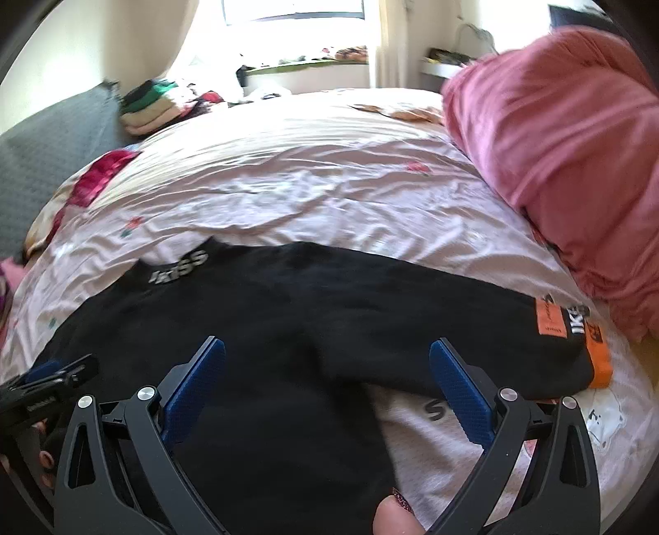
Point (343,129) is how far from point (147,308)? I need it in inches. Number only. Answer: 26.4
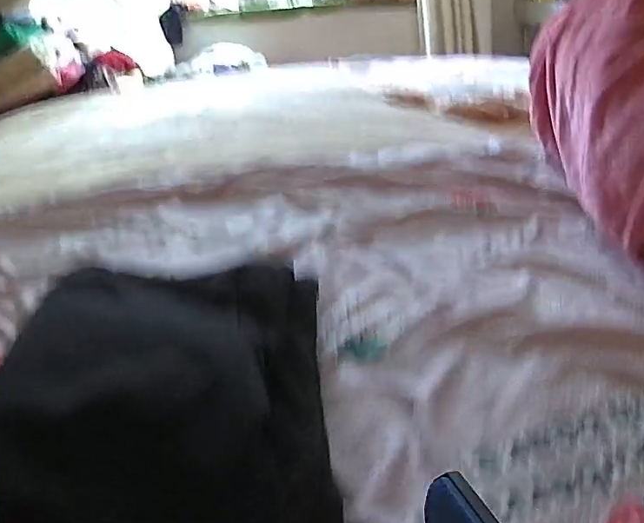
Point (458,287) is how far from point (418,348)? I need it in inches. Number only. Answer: 3.6
